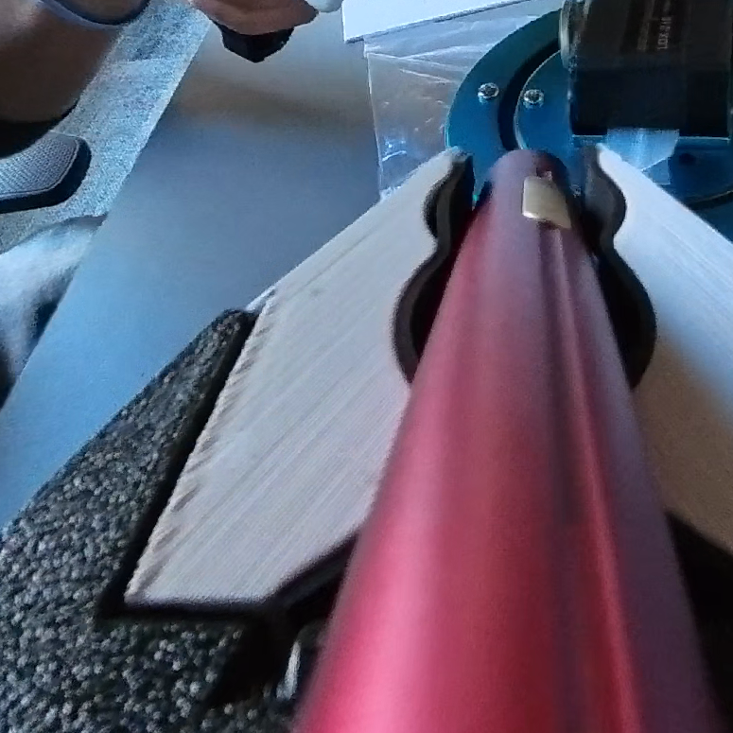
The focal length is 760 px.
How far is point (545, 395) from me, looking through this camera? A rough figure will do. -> roughly 7 cm
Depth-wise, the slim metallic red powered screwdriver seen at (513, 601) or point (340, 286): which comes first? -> the slim metallic red powered screwdriver seen at (513, 601)
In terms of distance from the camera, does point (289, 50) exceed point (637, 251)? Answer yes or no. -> yes
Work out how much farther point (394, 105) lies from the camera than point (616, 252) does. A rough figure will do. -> roughly 25 cm
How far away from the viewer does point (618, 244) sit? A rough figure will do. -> roughly 10 cm
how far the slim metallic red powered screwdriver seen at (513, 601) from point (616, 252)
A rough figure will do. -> roughly 6 cm
